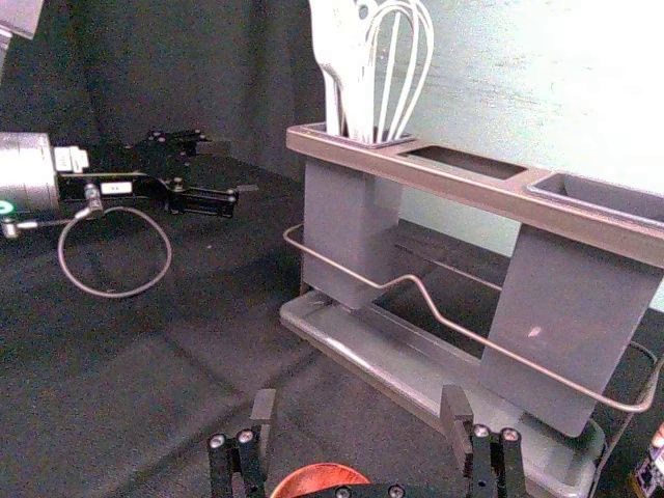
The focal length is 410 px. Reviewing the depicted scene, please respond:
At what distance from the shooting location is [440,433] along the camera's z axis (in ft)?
0.854

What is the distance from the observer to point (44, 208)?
29.7 cm

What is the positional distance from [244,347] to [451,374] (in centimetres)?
15.9

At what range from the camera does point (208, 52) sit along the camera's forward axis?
2.472 ft

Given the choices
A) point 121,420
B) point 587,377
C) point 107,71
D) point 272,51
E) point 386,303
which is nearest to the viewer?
point 587,377

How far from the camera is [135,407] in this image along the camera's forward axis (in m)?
0.266

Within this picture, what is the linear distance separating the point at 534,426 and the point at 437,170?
181 millimetres

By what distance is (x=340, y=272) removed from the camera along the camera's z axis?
0.293m

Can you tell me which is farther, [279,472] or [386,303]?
[386,303]

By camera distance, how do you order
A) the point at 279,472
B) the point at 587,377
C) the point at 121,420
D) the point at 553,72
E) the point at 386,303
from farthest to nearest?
the point at 553,72
the point at 386,303
the point at 121,420
the point at 279,472
the point at 587,377

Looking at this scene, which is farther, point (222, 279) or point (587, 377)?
point (222, 279)

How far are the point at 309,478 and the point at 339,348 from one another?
0.354 ft

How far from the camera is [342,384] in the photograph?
29.2 centimetres

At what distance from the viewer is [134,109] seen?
73.8cm

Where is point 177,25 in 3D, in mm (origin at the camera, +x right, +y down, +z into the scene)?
(-269, -394, 711)

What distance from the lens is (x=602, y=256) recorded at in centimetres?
17.4

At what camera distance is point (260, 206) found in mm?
565

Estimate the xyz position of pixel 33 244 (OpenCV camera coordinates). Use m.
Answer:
(-0.317, -0.006, 0.431)

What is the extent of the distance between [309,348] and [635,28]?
2.059ft

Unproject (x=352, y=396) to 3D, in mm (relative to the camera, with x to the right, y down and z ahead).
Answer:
(15, 102, 284)

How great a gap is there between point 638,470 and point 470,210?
0.616 metres

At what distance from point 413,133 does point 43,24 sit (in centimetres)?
64.2

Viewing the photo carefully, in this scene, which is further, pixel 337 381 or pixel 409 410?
pixel 337 381
